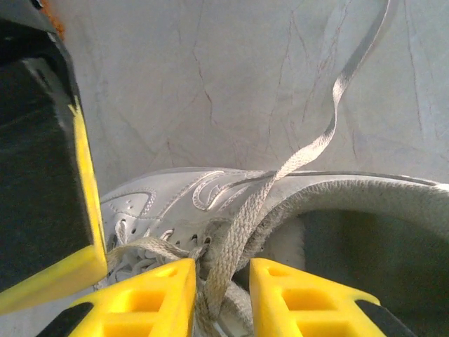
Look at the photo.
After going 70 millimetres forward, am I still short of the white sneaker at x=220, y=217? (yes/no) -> no
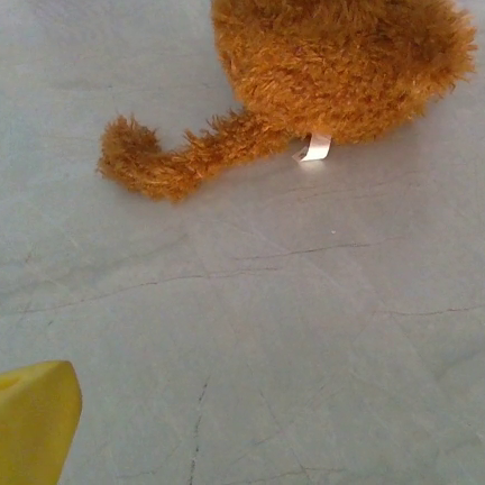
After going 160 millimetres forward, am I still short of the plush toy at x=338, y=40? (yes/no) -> no
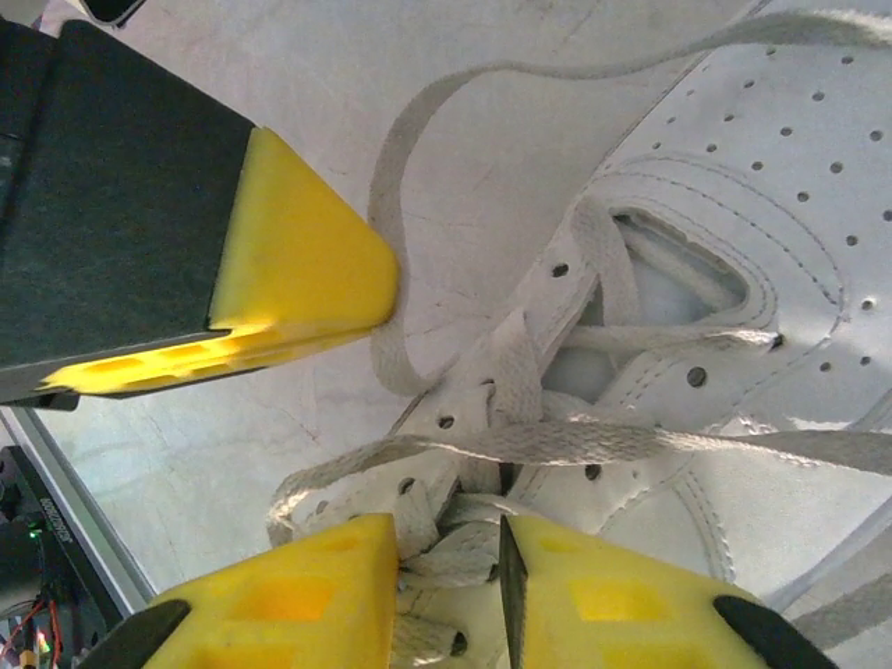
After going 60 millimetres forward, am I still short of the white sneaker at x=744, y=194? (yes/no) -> no
